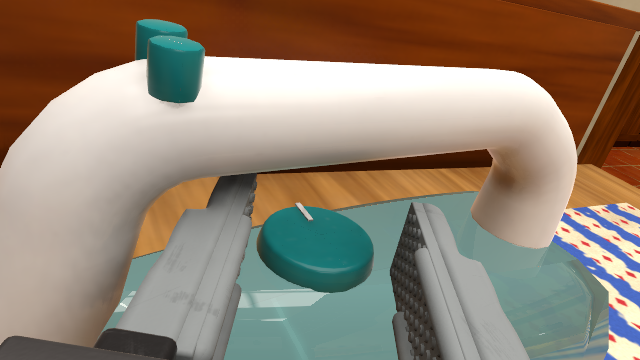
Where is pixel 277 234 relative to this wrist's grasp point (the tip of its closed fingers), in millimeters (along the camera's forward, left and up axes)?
(4, 16, -4)

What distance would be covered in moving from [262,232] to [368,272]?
0.04m

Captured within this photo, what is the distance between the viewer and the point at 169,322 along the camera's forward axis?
0.08 meters

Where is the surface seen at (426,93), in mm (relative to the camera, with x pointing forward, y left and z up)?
(138, -32, 26)

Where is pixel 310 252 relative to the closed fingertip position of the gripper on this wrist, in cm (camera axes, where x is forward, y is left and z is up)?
(-0.1, 0.5, -0.9)

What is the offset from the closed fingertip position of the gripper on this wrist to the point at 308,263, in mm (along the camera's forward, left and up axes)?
(-6, 6, -12)

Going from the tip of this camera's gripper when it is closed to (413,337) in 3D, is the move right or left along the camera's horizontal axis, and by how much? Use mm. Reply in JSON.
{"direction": "right", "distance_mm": 22}

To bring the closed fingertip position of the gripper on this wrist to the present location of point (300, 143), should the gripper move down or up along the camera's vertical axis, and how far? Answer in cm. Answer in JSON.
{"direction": "up", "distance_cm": 2.4}

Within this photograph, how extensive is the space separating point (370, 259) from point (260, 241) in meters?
0.04

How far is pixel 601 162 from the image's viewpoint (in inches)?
94.11

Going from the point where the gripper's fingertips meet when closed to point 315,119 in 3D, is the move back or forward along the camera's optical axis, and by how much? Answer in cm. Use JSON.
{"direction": "back", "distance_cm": 3.3}

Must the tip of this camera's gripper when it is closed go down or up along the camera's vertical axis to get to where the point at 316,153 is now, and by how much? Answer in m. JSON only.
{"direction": "up", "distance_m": 0.021}

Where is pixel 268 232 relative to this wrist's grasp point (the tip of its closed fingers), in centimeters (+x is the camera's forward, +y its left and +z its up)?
(0.4, 1.9, -0.3)

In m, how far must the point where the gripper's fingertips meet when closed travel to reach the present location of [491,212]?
0.09

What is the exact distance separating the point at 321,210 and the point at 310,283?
1.48 inches

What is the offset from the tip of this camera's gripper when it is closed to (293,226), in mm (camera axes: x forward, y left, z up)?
(11, 11, -2)

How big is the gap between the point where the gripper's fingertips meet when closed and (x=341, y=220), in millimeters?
22

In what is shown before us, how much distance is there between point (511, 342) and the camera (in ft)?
0.31

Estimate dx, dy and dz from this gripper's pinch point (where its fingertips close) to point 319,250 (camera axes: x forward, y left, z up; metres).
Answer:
(0.001, 0.002, -0.009)

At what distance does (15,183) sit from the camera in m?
0.10
